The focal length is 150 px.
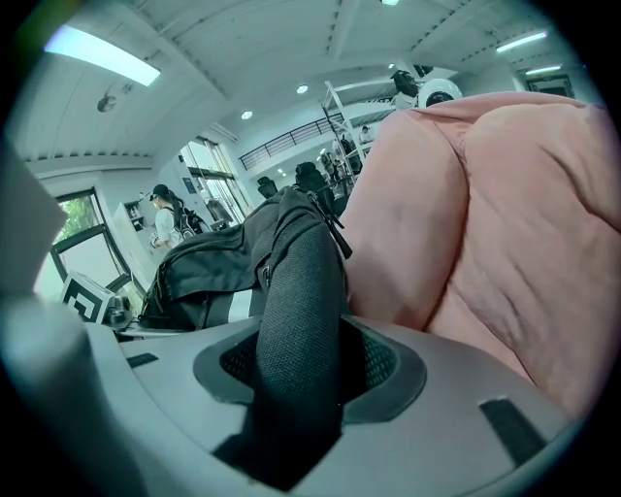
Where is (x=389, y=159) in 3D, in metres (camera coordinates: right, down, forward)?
(0.091, -0.102, 0.144)

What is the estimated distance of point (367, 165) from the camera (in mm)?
171

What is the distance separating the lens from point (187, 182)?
2.617 metres

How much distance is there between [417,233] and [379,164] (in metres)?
0.094

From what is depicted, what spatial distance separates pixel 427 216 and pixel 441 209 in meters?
0.016

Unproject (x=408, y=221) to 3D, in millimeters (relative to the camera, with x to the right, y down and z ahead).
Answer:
(97, -25, 130)

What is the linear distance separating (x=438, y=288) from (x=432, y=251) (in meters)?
0.044

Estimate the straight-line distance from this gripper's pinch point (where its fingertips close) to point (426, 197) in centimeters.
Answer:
15.7

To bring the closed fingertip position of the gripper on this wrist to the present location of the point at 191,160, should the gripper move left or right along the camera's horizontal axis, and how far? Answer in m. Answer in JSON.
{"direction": "left", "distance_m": 3.525}

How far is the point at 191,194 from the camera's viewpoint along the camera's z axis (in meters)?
2.642

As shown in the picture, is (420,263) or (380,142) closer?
(420,263)

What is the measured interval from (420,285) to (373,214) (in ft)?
0.304

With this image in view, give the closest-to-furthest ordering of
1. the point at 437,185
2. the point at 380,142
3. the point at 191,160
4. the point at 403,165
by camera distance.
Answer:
the point at 437,185, the point at 403,165, the point at 380,142, the point at 191,160

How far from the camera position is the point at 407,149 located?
13.0cm

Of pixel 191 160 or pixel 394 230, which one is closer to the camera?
pixel 394 230

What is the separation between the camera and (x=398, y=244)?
13.7 cm

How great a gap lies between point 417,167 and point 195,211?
145.36 inches

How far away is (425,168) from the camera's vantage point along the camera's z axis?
11.7cm

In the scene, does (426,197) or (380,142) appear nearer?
(426,197)

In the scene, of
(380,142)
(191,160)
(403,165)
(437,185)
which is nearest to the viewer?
(437,185)

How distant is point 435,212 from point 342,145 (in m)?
2.351

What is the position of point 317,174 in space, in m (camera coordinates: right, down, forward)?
(0.082, -0.968, 1.836)

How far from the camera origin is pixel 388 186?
14.3cm

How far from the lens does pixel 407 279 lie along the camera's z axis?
13.2 centimetres

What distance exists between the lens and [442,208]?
0.361 feet

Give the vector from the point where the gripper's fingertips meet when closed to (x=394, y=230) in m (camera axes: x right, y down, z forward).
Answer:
(0.093, -0.070, 0.033)
